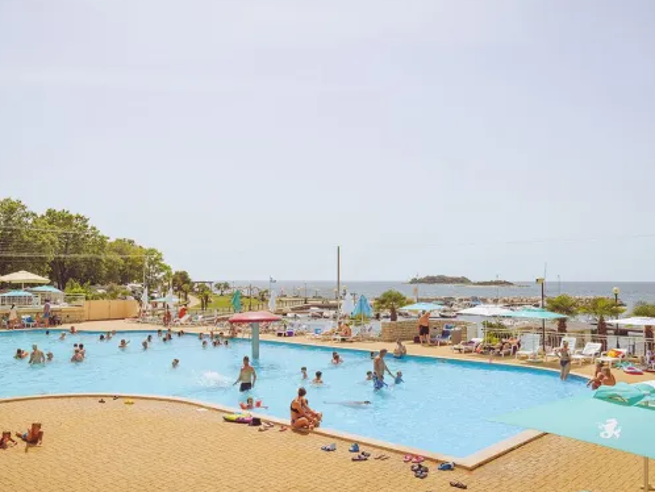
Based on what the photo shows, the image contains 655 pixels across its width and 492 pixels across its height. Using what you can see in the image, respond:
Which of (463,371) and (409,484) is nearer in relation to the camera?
(409,484)

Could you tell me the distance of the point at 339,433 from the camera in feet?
31.2

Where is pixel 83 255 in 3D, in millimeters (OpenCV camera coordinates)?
(-24987, 1041, 54017)

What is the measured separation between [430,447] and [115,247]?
72.1 meters

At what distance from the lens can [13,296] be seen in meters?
33.3

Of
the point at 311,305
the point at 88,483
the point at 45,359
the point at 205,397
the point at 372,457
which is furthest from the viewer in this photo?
the point at 311,305

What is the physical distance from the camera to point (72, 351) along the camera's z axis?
23772 mm

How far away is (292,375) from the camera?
62.7 feet

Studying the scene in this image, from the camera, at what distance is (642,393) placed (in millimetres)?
4876

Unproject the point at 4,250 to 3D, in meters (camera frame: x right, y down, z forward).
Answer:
(-25.70, 0.39, 41.81)

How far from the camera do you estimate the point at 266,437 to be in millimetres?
9397

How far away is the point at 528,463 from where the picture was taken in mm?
8130

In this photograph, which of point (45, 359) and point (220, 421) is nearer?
point (220, 421)

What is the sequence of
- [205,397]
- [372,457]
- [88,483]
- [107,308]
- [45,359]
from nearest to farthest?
[88,483], [372,457], [205,397], [45,359], [107,308]

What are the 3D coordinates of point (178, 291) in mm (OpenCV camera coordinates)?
(-18264, 5586, 64768)

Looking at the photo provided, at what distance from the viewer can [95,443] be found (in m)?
8.82

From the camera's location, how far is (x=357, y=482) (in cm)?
719

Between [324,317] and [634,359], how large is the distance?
37765 mm

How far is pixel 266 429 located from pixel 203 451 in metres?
1.67

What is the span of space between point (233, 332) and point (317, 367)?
811 centimetres

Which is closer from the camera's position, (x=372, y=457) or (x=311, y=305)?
(x=372, y=457)

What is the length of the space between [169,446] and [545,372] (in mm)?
12860

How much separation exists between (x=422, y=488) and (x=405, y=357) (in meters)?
13.2
